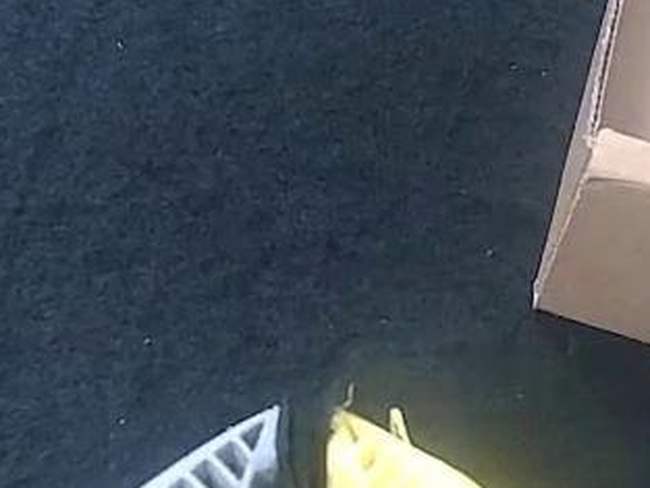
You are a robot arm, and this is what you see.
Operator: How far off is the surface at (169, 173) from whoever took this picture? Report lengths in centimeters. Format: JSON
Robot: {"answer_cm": 22.0}
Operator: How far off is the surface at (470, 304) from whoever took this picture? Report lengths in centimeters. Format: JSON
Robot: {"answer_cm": 20.2}
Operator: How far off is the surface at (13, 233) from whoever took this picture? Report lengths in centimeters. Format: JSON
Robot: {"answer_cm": 21.1}
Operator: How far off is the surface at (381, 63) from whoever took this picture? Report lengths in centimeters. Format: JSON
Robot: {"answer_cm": 24.0}
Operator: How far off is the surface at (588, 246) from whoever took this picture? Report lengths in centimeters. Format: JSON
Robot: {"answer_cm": 17.1}
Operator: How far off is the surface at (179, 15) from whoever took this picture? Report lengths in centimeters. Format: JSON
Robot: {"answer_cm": 24.8}
